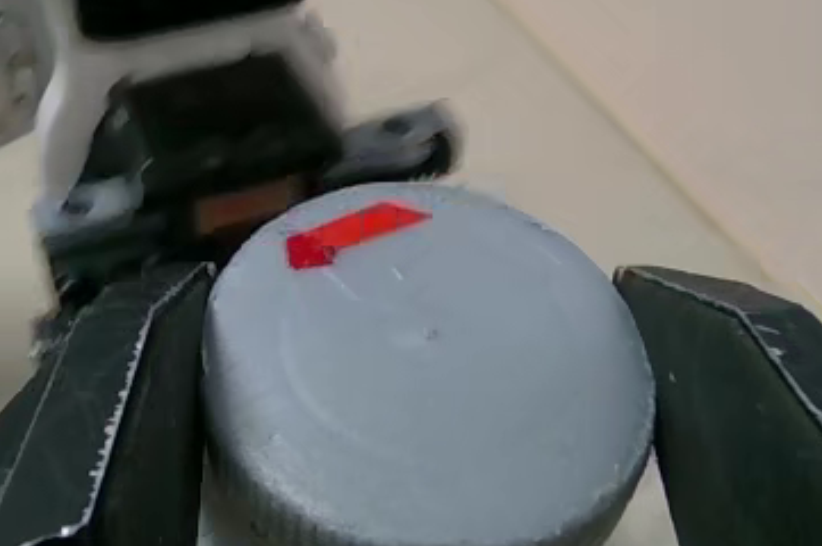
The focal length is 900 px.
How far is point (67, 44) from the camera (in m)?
0.15
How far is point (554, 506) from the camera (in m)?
0.08
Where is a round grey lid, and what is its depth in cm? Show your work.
Location: (429, 392)
Opposite edges: (206, 396), (652, 396)
Size in the image = 652 - 206 = 446 px
Real size ≈ 4.4 cm
Depth = focal length × real size / size in the image = 900 × 4.4 / 446 = 8.9 cm
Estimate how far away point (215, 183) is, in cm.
14.7
